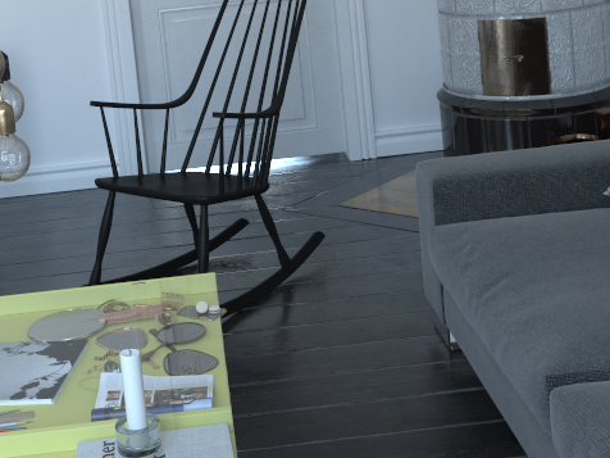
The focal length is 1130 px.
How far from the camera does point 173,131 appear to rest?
204 inches

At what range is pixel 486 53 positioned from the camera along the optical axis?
179 inches

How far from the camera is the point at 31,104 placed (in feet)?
16.4

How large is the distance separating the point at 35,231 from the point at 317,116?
142 cm

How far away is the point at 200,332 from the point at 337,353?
7.15 metres

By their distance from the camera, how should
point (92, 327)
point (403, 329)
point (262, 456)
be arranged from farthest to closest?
point (92, 327) > point (403, 329) > point (262, 456)

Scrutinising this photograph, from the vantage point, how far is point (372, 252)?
4032mm

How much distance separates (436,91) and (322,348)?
2197mm

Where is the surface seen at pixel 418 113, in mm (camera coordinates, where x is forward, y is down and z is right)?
(5221, -525, 520)

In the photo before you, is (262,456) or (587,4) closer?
(262,456)

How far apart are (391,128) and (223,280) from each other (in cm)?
163

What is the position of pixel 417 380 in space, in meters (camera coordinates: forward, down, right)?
(3.07, 0.37, 0.28)

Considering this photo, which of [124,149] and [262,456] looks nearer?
[262,456]

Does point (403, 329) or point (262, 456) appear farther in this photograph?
point (403, 329)

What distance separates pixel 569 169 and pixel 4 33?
2802 millimetres

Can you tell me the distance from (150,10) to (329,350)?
227 centimetres

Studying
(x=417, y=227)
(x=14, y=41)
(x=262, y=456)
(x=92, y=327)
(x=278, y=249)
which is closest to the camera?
(x=262, y=456)

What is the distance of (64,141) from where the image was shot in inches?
199

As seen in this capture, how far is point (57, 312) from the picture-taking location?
9.17 m

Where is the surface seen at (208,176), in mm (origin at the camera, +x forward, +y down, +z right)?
(3841, -174, -325)

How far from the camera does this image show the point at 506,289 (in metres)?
2.64

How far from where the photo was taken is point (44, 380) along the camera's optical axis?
367 inches

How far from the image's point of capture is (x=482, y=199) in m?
3.08
